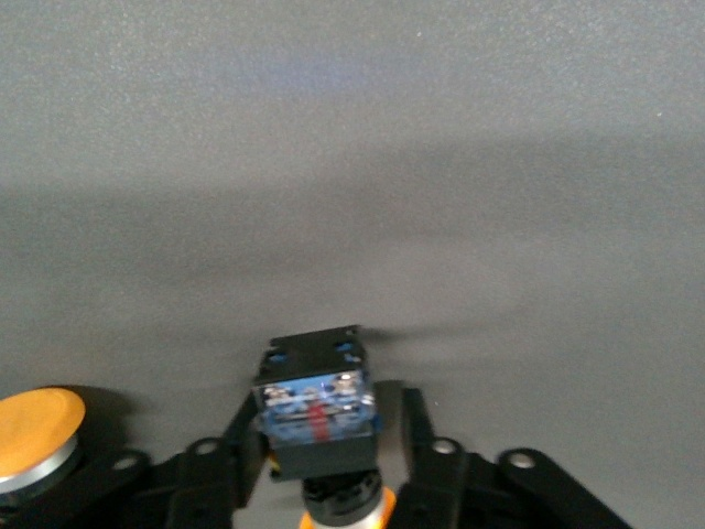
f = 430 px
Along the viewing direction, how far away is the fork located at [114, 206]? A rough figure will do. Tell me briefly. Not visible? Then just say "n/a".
n/a
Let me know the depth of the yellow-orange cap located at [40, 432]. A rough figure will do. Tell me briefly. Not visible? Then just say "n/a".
The z-distance from the camera to the yellow-orange cap located at [40, 432] is 6 inches.
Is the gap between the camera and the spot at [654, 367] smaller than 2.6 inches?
no
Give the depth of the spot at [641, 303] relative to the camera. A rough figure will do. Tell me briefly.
The depth of the spot at [641, 303] is 6 inches.
